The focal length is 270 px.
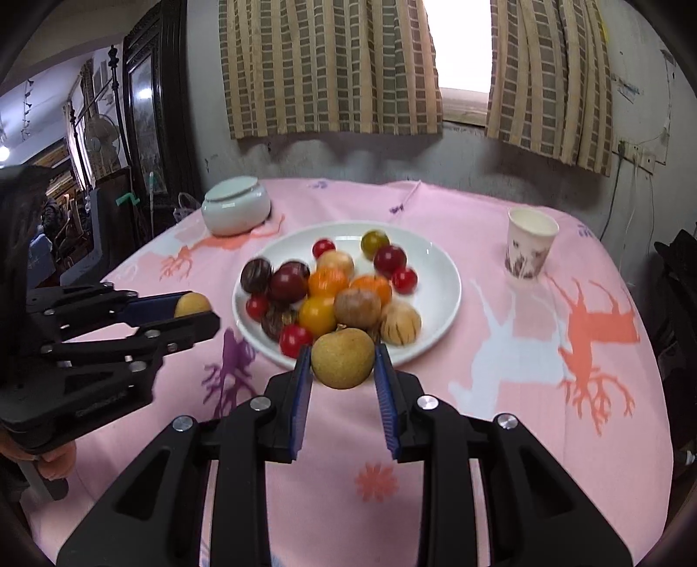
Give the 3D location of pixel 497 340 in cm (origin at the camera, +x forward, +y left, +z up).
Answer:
(23.8, -15.5, -5.7)

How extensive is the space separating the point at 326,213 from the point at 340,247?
0.381 feet

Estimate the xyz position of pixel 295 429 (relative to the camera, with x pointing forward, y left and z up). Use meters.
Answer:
(0.073, 0.015, -0.044)

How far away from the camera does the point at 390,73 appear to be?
66.4cm

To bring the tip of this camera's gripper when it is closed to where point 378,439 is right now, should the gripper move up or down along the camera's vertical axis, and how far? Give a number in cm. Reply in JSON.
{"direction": "down", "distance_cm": 8.4}

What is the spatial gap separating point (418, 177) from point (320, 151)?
0.415m

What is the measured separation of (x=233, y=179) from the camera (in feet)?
1.504

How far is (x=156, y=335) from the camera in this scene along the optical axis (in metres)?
0.107

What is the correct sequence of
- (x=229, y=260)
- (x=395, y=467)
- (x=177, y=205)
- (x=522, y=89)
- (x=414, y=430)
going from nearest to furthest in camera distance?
1. (x=414, y=430)
2. (x=395, y=467)
3. (x=229, y=260)
4. (x=522, y=89)
5. (x=177, y=205)

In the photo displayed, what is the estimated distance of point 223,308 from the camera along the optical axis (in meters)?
0.309

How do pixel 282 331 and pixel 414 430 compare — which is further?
pixel 282 331

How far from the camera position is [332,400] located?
0.704 ft

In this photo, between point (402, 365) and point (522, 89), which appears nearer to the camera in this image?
point (402, 365)

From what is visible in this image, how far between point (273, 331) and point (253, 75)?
41.77 inches

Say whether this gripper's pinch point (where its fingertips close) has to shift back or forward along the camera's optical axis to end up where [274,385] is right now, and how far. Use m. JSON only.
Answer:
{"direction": "back", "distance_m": 0.036}

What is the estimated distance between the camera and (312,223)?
450 mm

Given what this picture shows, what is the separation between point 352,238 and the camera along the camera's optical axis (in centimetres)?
38.5

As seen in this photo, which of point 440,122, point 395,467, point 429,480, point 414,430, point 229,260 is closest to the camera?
point 429,480

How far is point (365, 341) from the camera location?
0.120 meters

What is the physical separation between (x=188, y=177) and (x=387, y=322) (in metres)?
1.486

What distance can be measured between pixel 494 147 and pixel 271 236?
813 millimetres

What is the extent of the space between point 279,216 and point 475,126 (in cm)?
74.7

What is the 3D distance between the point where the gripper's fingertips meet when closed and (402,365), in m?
0.123

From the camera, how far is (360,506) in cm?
14.2

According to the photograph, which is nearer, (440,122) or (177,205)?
(440,122)

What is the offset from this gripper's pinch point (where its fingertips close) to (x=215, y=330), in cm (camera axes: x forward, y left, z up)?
(1.9, 8.0, 0.9)

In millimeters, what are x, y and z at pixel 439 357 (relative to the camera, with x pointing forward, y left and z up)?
(236, -89, -69)
